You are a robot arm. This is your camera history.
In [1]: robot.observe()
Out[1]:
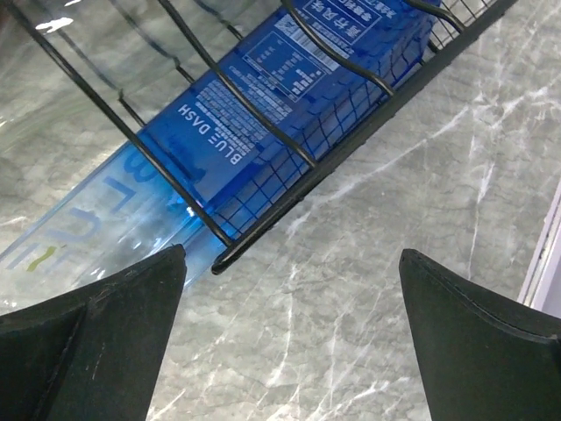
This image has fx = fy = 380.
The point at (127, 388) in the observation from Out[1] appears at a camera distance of 107 mm.
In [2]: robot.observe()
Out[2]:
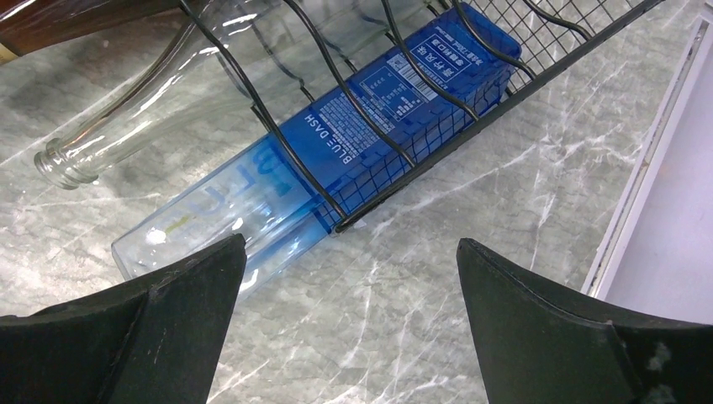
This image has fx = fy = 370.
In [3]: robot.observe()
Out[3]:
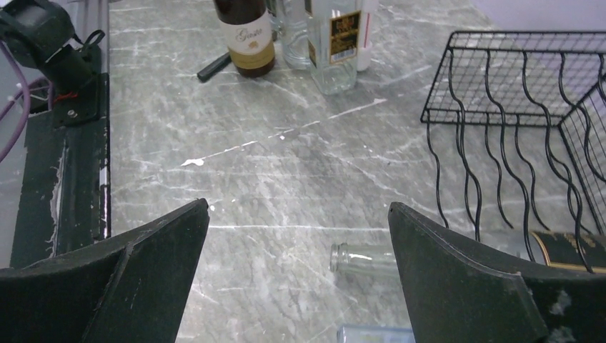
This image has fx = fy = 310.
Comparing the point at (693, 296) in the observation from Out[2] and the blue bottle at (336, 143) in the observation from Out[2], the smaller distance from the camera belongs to the blue bottle at (336, 143) in the observation from Out[2].
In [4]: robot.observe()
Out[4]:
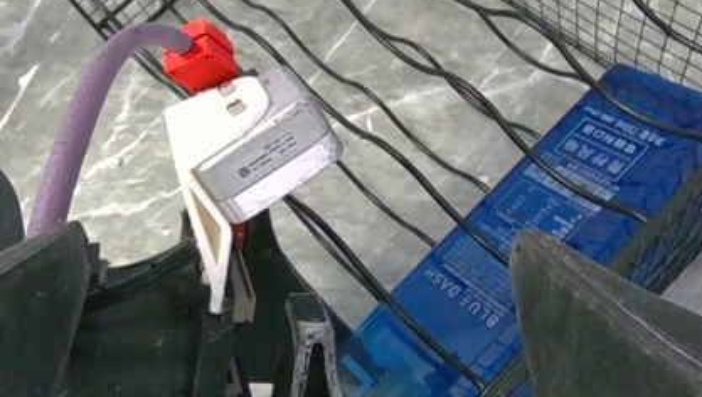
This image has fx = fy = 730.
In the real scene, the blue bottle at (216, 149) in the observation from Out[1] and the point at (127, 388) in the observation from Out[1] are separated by 108 mm, point to point.
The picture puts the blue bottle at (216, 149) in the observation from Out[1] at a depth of 180 mm.
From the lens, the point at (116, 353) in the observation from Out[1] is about 101 mm away.
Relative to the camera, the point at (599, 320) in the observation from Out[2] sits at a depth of 66 mm.
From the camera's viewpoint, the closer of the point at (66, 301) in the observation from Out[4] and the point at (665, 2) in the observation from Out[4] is the point at (66, 301) in the observation from Out[4].
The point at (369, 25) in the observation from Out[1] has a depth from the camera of 187 mm.
